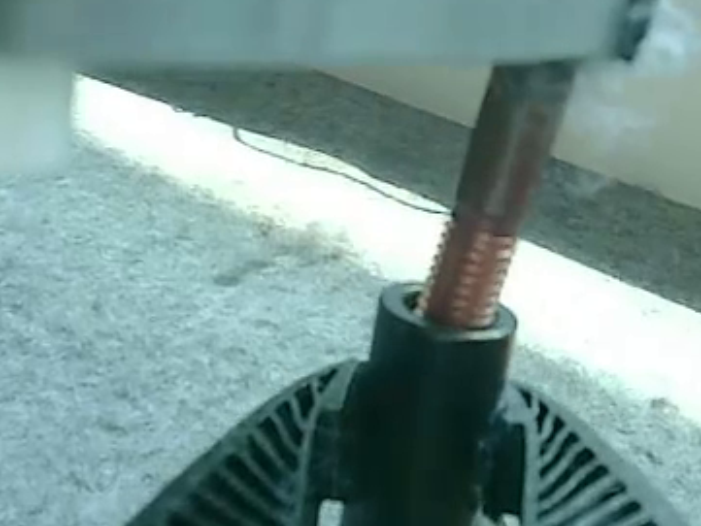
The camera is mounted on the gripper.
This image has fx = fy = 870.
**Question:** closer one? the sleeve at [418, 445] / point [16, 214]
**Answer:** the sleeve at [418, 445]

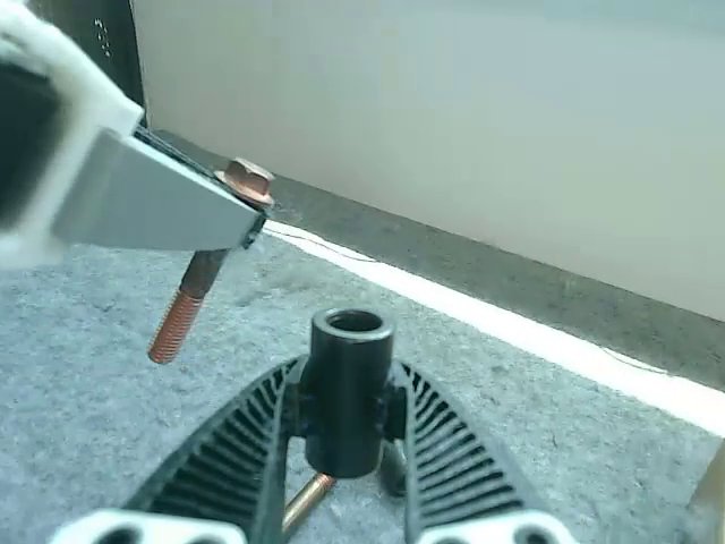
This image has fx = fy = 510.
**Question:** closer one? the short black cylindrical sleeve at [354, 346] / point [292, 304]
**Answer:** the short black cylindrical sleeve at [354, 346]

